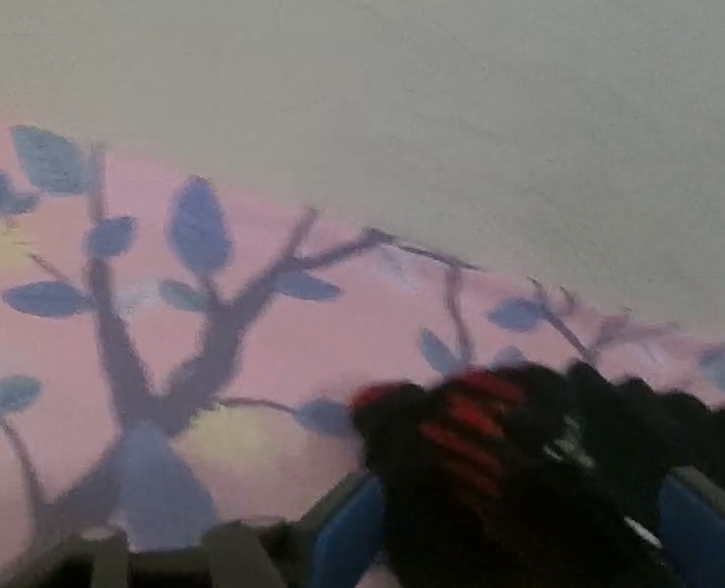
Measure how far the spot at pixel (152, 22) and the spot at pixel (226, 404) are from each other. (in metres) I'd say 0.158 metres.
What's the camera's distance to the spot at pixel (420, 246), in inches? It's 13.2 inches away.
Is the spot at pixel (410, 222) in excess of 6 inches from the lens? Yes
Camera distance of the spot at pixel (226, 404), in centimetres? The depth is 22.1 centimetres.
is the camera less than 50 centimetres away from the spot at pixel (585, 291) Yes
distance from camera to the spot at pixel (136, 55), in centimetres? 28.5 centimetres or so.
